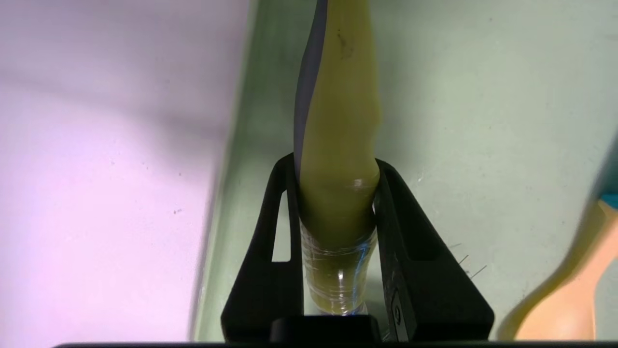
Prompt: Depth-wise, which is further back, the olive handle at <338, 145> or the surface at <455, 277>?
a) the surface at <455, 277>
b) the olive handle at <338, 145>
Response: b)

Prompt: which is deeper the surface at <516, 311> or the surface at <551, 152>
a) the surface at <551, 152>
b) the surface at <516, 311>
Response: b)

Prompt: What depth would a depth sensor at the camera report for the surface at <47, 155>?
a) 9 cm
b) 15 cm
Response: b)

Prompt: Please tell me whether the surface at <452, 148> or the surface at <488, 272> is farther from the camera.
a) the surface at <488, 272>
b) the surface at <452, 148>
Response: a)

Prompt: What is the true 3D distance from the olive handle at <338, 145> to the surface at <452, 148>?
a) 5 cm
b) 3 cm
Response: a)

